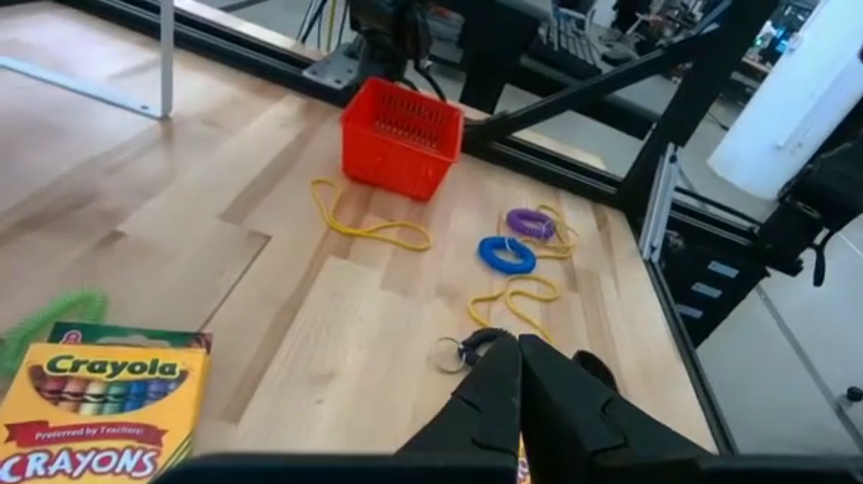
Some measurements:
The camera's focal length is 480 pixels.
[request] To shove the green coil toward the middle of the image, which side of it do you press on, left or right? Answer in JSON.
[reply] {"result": "left"}
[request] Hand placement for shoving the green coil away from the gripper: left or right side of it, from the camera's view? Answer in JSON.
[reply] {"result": "right"}
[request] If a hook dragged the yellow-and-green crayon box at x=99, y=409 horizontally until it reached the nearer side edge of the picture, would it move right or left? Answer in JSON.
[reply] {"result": "left"}
